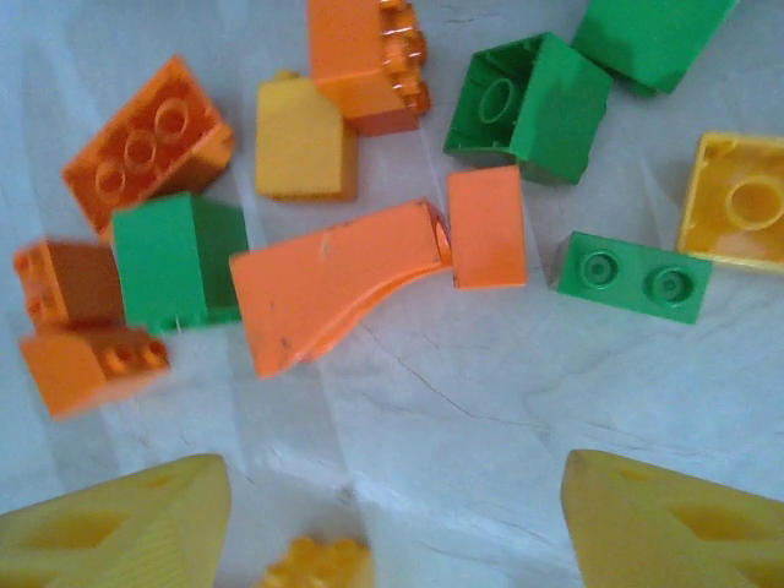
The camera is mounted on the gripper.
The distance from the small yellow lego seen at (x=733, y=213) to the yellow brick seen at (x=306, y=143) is 0.123 m.
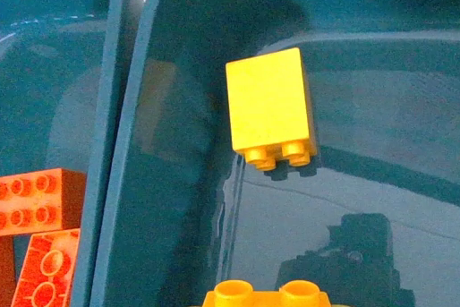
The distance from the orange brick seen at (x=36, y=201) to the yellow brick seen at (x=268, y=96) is 0.134 m.
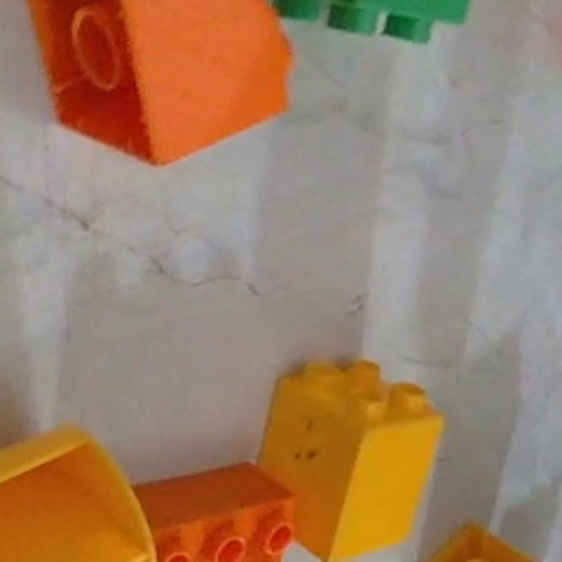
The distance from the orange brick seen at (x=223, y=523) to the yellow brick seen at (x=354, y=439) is 0.037 m.
